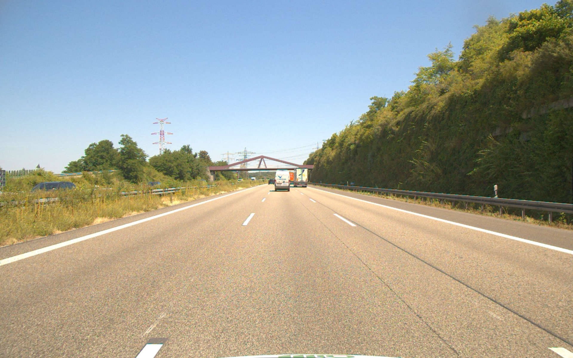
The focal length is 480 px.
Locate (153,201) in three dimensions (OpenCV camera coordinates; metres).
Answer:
(-7.58, 1.34, 26.59)

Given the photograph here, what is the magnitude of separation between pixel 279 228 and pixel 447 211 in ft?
39.3

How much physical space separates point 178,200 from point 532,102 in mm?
21373

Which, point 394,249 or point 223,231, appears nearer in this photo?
point 394,249

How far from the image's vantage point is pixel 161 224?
637 inches

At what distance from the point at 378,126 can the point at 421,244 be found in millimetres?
54380

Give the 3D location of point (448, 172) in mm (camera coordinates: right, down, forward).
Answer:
(12249, -268, 37604)

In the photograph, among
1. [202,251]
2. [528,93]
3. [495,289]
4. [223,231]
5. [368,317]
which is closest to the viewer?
[368,317]

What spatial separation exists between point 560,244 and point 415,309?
779 cm

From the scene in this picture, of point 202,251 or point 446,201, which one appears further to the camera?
point 446,201

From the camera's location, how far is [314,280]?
291 inches

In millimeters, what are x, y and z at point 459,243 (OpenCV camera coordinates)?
(4114, 1573, 11776)

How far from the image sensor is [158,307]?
5.73m

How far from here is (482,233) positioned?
14049mm

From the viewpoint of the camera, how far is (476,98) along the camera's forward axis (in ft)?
114

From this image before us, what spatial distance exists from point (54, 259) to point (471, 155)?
2925 centimetres

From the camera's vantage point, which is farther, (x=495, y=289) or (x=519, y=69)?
(x=519, y=69)

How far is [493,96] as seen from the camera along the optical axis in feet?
104

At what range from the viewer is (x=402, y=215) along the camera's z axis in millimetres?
21138

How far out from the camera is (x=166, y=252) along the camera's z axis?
995 cm

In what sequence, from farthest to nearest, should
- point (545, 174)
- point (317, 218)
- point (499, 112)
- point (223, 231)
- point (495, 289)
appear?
point (499, 112), point (545, 174), point (317, 218), point (223, 231), point (495, 289)

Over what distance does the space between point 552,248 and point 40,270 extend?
34.7 ft

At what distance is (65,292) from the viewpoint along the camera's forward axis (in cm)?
639
